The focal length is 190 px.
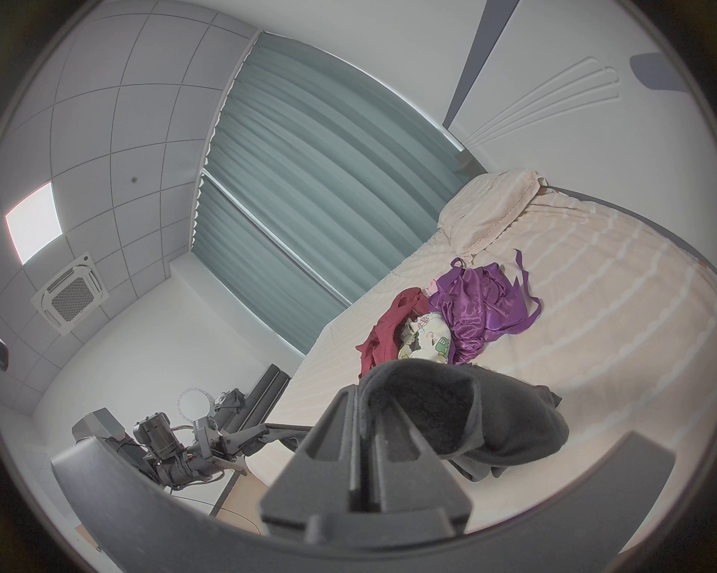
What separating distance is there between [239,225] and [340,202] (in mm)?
1406

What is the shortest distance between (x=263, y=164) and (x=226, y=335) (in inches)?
99.02

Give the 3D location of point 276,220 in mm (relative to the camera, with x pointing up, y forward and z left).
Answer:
(715, 1933, 880)

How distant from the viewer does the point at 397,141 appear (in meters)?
1.267

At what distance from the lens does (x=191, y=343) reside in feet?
7.455

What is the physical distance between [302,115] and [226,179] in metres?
1.218

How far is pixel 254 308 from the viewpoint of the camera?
292.6 cm

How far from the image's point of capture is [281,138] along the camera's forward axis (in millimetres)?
1447

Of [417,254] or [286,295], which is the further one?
[286,295]

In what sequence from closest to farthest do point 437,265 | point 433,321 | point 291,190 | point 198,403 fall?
1. point 433,321
2. point 437,265
3. point 291,190
4. point 198,403

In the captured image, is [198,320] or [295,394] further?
[198,320]

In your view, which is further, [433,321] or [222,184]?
[222,184]

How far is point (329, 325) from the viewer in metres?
1.961

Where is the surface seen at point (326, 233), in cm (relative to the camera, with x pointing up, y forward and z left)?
(52.0, 185.5, 30.9)

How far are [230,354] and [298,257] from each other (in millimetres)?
1937

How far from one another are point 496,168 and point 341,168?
3.912ft

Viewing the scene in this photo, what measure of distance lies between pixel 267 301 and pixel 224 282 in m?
0.944

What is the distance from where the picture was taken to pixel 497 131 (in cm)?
45.0

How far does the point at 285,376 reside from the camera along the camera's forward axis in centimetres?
270.8

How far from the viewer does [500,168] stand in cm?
68.7

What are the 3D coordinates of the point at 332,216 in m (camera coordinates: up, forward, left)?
(0.653, 1.736, 0.233)

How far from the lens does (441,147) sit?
3.962 feet

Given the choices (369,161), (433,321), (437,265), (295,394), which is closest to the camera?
(433,321)
